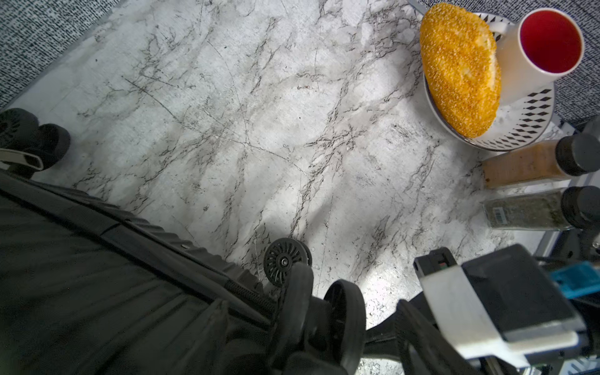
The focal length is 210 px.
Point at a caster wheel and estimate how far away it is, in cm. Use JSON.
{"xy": [294, 296], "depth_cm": 8.8}
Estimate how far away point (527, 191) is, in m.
0.322
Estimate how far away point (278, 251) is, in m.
0.226
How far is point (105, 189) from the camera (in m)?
0.257
